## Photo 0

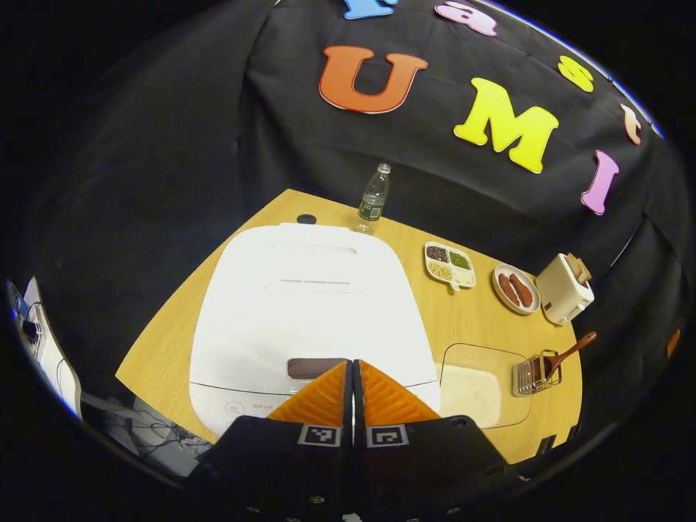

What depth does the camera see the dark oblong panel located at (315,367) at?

approximately 15.1cm

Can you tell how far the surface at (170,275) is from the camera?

approximately 65.3cm

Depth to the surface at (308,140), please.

approximately 62.1cm

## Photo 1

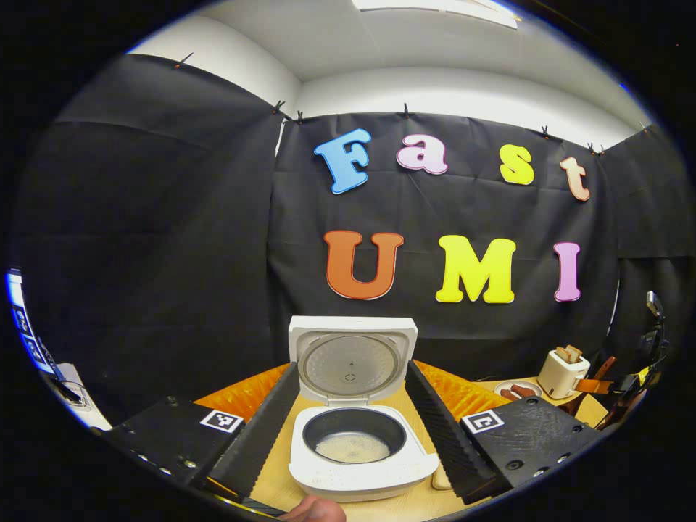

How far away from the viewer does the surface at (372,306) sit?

approximately 85.8cm

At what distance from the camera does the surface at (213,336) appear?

approximately 68.2cm

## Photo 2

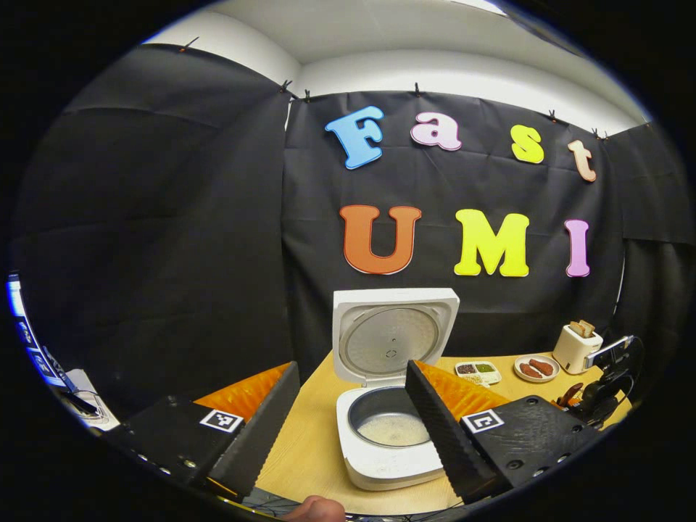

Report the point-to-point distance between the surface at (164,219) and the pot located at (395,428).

approximately 80.8cm

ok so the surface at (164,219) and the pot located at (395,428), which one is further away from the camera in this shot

the surface at (164,219)

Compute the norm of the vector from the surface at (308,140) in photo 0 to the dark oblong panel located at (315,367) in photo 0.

approximately 70.1cm

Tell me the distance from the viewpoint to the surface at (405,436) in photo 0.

approximately 5.8cm

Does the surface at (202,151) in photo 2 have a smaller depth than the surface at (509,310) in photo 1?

yes

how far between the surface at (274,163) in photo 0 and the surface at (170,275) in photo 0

approximately 57.9cm

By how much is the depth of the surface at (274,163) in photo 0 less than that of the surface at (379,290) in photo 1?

16.6cm

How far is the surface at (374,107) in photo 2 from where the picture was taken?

approximately 81.4cm

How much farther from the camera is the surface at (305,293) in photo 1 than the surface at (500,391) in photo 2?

46.2cm

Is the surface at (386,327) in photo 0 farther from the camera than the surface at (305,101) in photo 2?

no

